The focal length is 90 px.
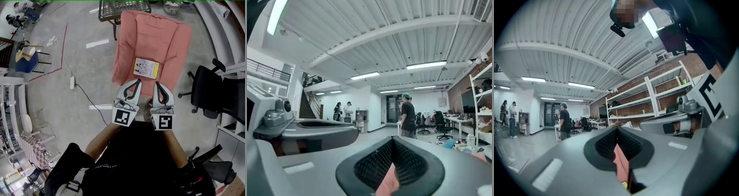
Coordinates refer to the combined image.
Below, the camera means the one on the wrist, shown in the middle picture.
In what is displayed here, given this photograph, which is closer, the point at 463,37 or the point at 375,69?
the point at 463,37

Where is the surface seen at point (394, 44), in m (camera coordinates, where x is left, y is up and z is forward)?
(-0.607, 1.401, 2.086)

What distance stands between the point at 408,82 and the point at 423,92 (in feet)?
3.660

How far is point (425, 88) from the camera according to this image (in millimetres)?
4455

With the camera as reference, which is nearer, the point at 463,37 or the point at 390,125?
the point at 463,37

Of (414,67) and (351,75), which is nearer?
(414,67)

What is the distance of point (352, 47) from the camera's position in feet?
7.850

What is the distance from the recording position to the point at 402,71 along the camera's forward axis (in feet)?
10.845

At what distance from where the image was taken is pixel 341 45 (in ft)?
7.204

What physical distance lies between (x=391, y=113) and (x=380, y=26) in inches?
182.22

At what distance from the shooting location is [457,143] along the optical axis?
148.8 centimetres

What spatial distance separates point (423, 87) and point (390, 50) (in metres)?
3.178

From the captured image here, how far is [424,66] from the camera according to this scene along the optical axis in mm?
2213

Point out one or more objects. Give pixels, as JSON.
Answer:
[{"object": "standing person", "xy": [408, 115]}]

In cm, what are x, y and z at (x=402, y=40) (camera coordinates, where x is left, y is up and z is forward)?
(-75.6, 142.9, 189.0)

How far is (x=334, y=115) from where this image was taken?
5.720 meters

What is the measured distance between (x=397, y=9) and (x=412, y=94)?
181.58 inches

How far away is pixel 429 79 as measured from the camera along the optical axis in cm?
396.8
